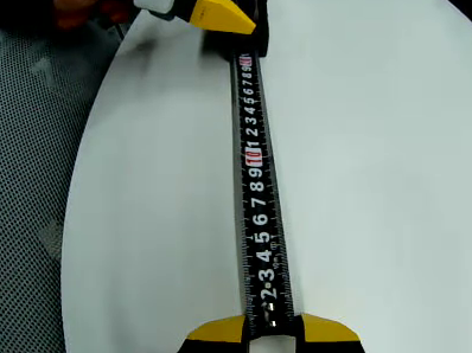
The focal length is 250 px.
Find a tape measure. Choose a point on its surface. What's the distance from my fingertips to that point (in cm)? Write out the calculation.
Where the fingertips would meet: at (279, 305), depth ≈ 12.5 cm
Tape measure: at (268, 303), depth ≈ 10.8 cm
Ahead = object depth − fingertip depth = 10.8 − 12.5 = -1.7 cm
Right of the fingertips ≈ -0.6 cm
Down from the fingertips ≈ -0.9 cm
Total distance = √(ahead² + right² + down²) = √((-1.7)² + (-0.6)² + (-0.9)²) = 2.0 cm
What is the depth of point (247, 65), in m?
0.18
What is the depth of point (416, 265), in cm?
13.3
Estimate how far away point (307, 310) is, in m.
0.13
